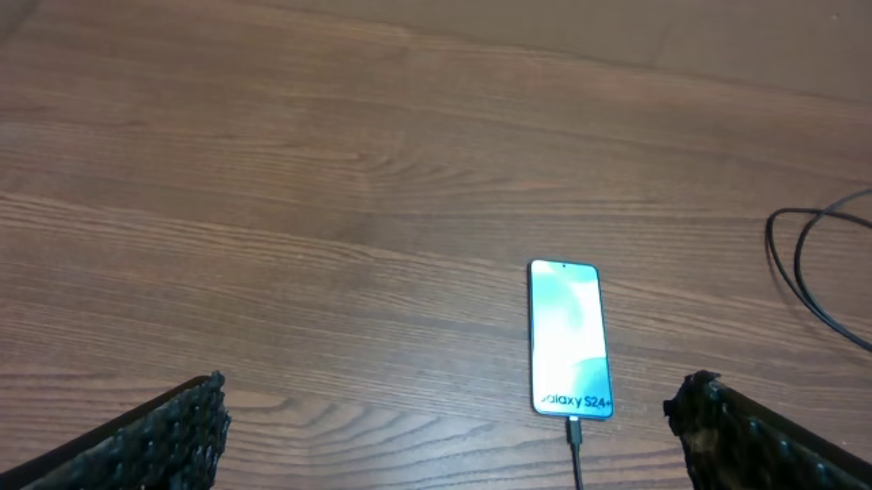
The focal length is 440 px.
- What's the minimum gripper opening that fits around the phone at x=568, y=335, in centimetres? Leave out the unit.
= 7.5
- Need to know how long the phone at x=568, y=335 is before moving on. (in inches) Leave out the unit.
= 6.1
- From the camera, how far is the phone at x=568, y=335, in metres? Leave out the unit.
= 0.439
